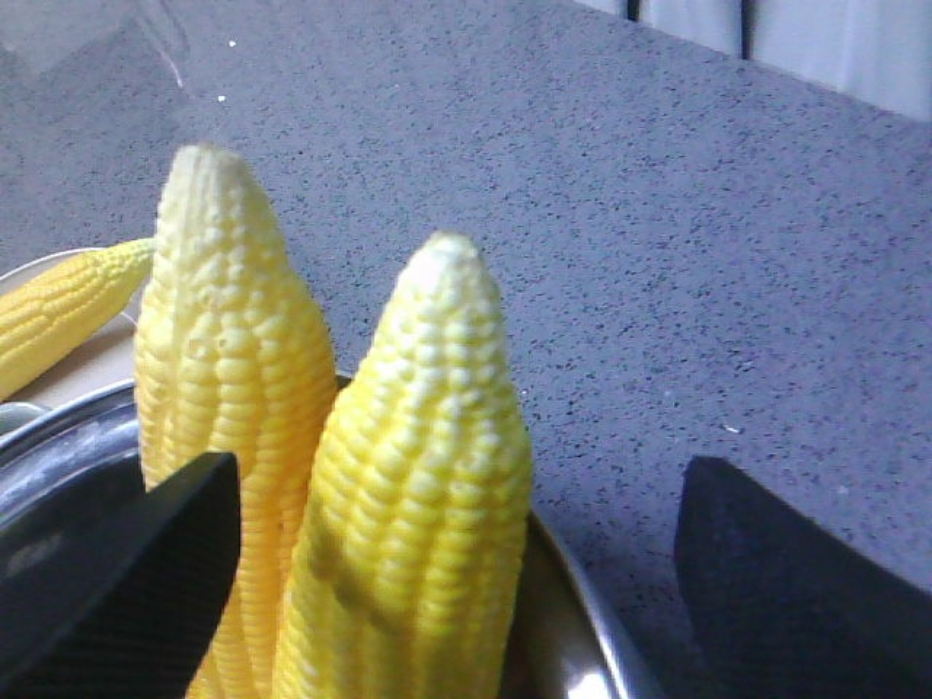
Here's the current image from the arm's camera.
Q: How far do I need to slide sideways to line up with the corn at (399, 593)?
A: Left 0.012 meters.
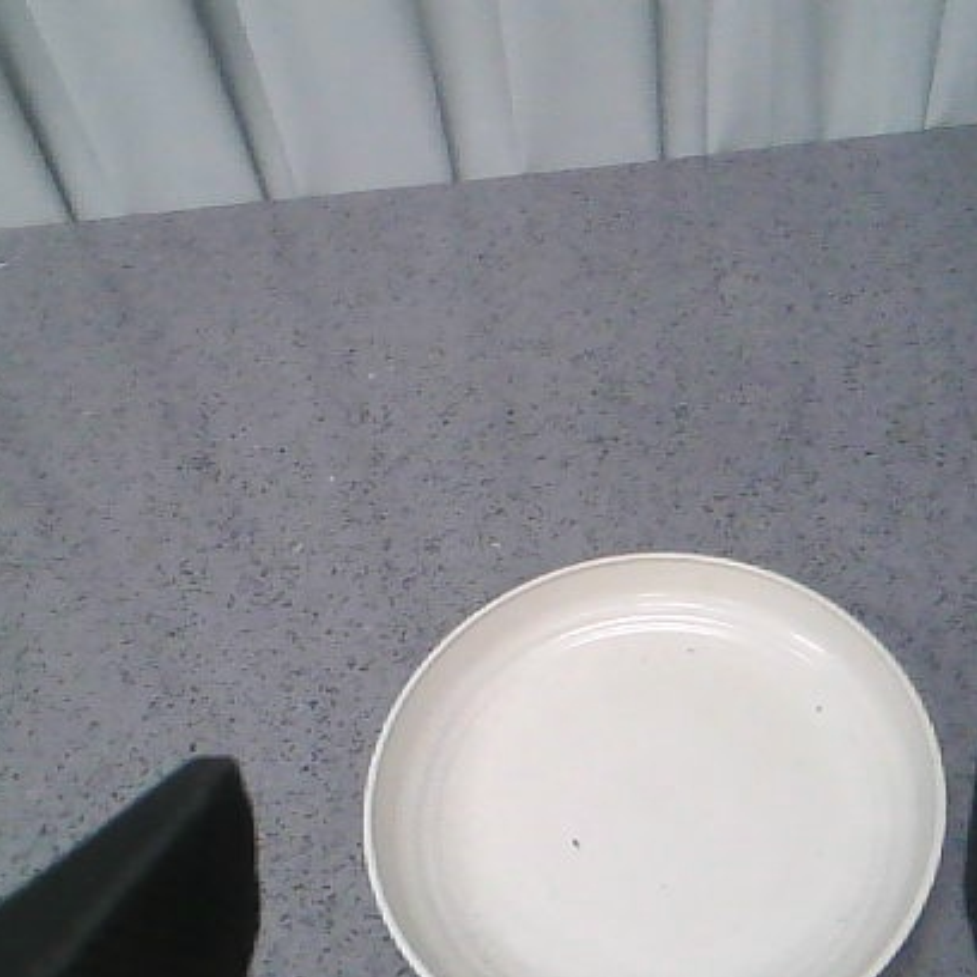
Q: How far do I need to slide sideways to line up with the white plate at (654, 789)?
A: Right 0.019 meters.
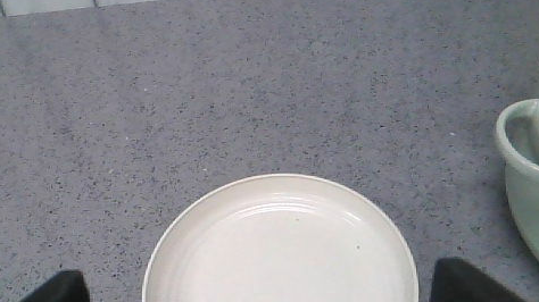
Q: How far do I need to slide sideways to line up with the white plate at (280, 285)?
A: Right 0.019 meters.
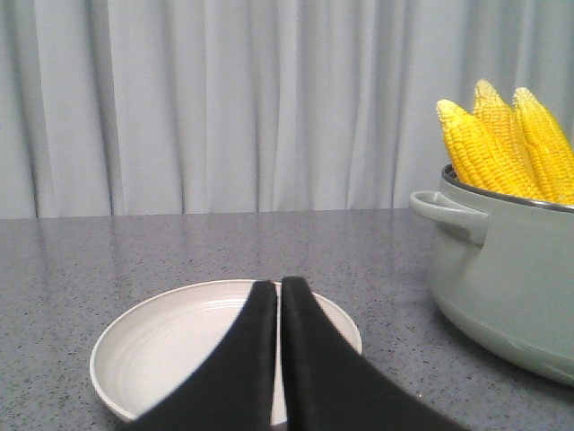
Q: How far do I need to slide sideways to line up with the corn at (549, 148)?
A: Right 0.259 meters.
